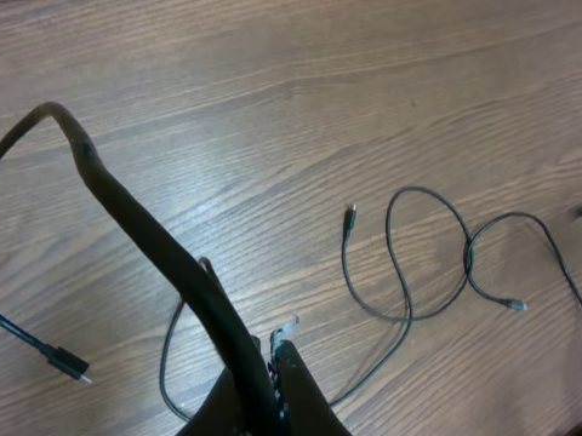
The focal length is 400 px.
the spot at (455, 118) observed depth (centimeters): 58.3
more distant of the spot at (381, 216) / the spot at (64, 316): spot at (381, 216)
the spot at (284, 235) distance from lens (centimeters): 46.7
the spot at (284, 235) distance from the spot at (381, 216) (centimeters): 13.6
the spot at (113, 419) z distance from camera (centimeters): 37.8
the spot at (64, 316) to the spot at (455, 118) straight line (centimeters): 56.1
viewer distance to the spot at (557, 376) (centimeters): 57.7
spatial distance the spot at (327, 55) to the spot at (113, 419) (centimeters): 49.5
